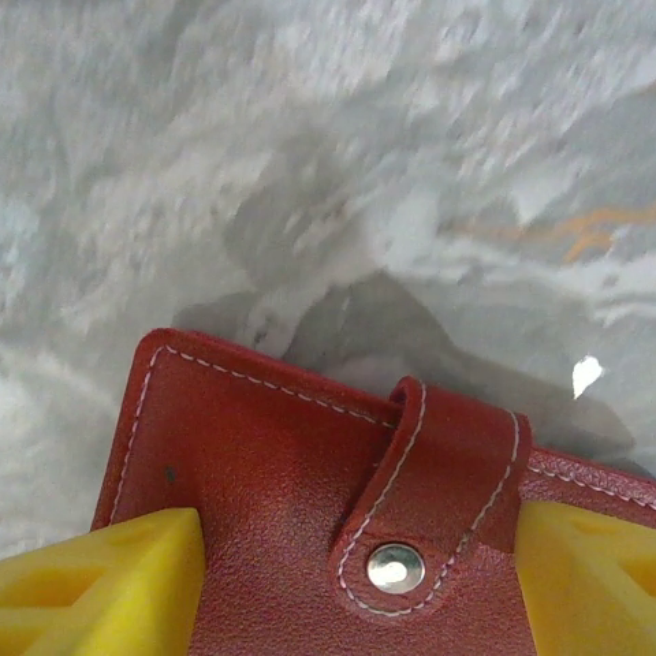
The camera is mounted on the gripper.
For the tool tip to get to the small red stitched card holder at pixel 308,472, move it 0.9 cm left, 1.3 cm up and 0.0 cm forward.
